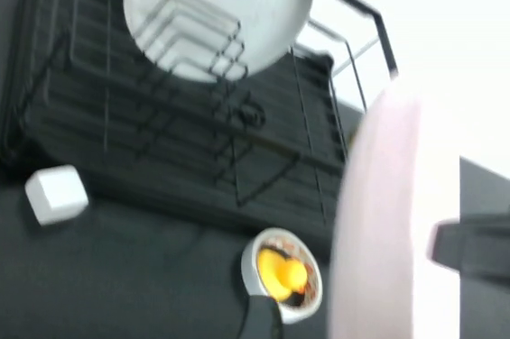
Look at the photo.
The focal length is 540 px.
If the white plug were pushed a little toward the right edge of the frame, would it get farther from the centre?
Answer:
no
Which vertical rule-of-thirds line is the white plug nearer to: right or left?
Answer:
left
